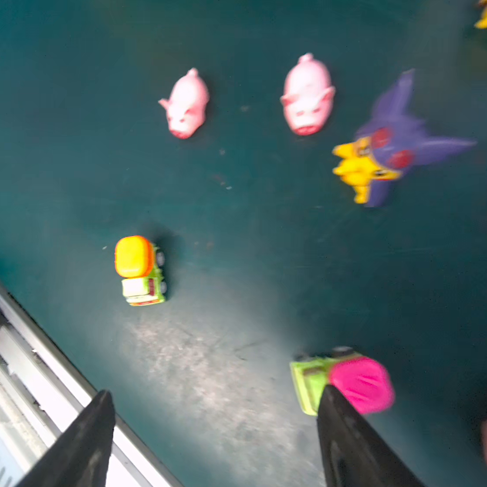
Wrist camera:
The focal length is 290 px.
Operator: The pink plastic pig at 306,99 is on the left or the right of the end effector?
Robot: From what I can see, right.
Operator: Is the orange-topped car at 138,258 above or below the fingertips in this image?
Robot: The orange-topped car at 138,258 appears above the fingertips in the image.
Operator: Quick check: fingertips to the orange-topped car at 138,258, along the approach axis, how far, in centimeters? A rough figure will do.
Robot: Something like 13 cm.
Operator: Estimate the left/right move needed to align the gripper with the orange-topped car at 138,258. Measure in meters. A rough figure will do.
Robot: Roughly 0.05 m left.
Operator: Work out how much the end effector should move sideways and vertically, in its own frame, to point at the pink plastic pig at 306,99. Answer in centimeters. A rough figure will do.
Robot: Move the gripper 7 cm right and 8 cm up.
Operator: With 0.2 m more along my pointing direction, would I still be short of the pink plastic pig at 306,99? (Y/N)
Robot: N
